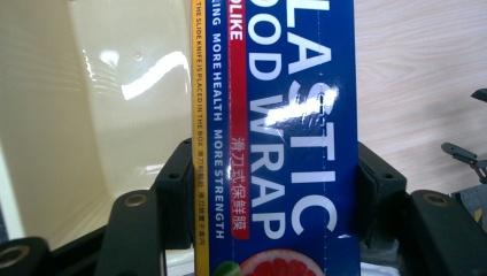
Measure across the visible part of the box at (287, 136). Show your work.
Real span ≈ 5.4 cm
Edges: (193, 138), (356, 136)
Span in pixels = sqrt((356 - 193)^2 + (138 - 136)^2) = 163 px
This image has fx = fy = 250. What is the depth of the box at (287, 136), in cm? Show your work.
Depth = focal length * real span / span in pixels = 250 * 5.4 / 163 = 8.3 cm
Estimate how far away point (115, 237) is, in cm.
5.4
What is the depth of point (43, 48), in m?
0.241
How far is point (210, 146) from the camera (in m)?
0.079
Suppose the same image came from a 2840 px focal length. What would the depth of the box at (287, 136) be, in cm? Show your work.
Depth = focal length * real span / span in pixels = 2840 * 5.4 / 163 = 94.1 cm
